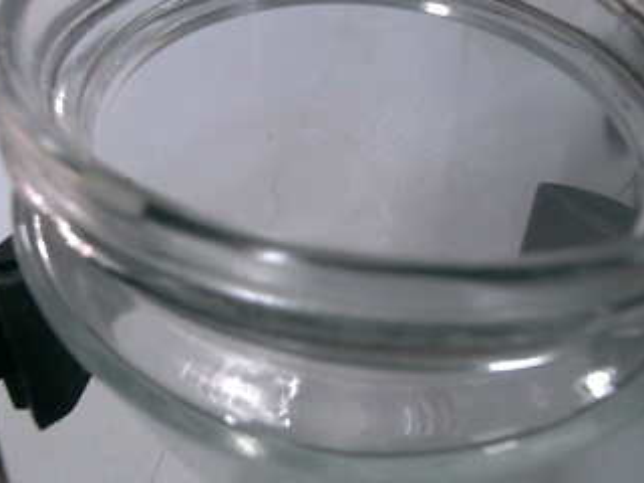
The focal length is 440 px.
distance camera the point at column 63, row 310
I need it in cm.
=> It's 7 cm away.
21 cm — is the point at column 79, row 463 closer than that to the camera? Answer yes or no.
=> Yes
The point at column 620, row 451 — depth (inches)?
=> Looks like 7 in.
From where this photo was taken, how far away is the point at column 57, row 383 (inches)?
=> 3 in from the camera.
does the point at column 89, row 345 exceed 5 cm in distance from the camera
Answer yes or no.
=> Yes
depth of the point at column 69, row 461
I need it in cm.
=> Its depth is about 16 cm.
